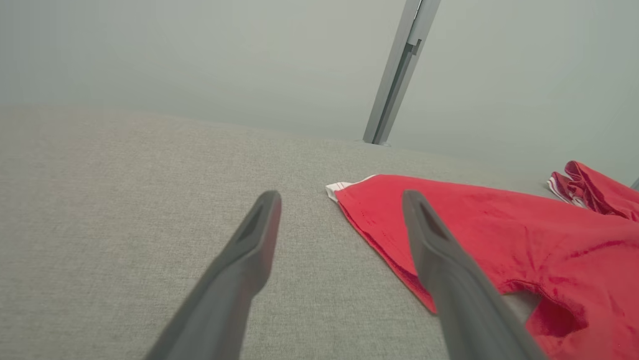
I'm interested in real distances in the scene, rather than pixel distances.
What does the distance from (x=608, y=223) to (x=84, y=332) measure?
456 millimetres

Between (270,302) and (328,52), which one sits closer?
(270,302)

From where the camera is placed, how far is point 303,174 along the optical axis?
0.336 metres

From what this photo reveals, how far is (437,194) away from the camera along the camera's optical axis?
304 millimetres

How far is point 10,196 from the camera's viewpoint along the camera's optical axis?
23.9 cm

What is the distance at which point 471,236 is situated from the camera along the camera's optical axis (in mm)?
278

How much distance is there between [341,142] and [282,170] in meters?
0.145

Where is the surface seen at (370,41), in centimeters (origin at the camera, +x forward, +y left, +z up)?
(64.5, -11.0, 29.7)

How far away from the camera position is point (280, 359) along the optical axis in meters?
0.175

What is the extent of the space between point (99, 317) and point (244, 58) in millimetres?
569

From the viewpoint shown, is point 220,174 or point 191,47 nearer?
point 220,174

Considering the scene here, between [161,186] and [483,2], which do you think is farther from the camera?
[483,2]

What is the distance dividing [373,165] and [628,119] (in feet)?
3.193

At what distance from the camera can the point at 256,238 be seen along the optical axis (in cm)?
8.4

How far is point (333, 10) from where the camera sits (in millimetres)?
604

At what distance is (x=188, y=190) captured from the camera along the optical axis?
0.912 feet

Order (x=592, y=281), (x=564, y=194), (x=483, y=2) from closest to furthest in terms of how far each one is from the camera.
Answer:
(x=592, y=281) → (x=564, y=194) → (x=483, y=2)

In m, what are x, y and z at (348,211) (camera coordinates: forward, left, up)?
(0.282, -0.028, -0.030)

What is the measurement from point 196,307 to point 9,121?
40.9 centimetres

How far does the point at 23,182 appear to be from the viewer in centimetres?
25.5

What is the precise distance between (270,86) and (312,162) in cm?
37.8

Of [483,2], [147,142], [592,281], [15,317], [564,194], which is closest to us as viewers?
[15,317]

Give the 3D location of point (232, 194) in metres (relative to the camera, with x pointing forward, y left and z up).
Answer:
(0.284, 0.078, -0.013)
